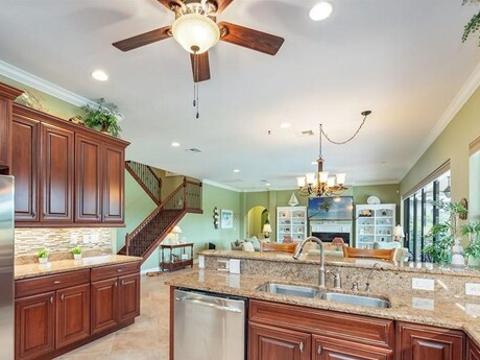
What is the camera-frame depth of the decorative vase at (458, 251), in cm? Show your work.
Edge pixels: (458, 239), (457, 266)
Physical span across the view ≈ 22.1 cm
Span in pixels = √((458 - 457)² + (266 - 239)²) = 27 px
Focal length ≈ 280 px
Depth = focal length × physical span / span in pixels = 280 × 22.1 / 27 = 229.2 cm
